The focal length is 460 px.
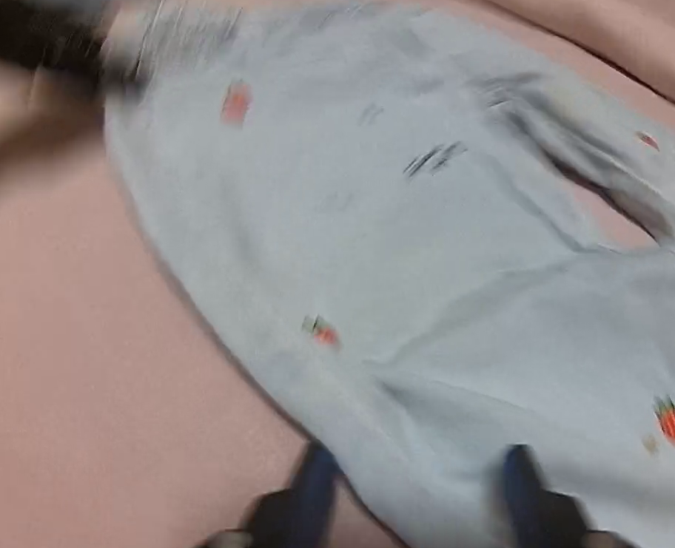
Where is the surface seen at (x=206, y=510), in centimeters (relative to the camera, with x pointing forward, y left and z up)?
(11.2, 4.0, -6.4)

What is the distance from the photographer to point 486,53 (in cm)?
29.8

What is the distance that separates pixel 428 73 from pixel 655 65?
1.010ft

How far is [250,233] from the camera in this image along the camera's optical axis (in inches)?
6.94

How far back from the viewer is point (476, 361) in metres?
0.14

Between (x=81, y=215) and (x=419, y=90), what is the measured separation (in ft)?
0.64

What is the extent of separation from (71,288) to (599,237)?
9.11 inches

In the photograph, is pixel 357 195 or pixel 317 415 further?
pixel 357 195

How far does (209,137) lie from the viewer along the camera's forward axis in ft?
0.71

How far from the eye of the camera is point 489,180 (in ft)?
0.66

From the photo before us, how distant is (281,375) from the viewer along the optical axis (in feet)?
0.45

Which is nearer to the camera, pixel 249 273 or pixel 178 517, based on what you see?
pixel 178 517

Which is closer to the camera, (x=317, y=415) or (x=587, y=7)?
(x=317, y=415)

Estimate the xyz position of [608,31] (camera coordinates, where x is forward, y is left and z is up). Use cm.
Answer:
(39.3, -28.1, 29.1)

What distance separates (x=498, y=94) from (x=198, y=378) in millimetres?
230

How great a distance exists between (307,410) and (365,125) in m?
0.15

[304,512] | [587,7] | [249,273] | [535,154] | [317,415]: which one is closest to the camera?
[304,512]

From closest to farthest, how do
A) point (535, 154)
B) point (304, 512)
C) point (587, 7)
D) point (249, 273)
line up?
point (304, 512)
point (249, 273)
point (535, 154)
point (587, 7)

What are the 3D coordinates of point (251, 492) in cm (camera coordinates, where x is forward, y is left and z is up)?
(11.6, 2.7, -6.0)

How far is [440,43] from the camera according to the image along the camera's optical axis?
307mm

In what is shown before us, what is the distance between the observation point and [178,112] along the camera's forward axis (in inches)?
9.18

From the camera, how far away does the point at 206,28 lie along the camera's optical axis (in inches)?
11.09

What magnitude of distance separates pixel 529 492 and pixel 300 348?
3.19 inches
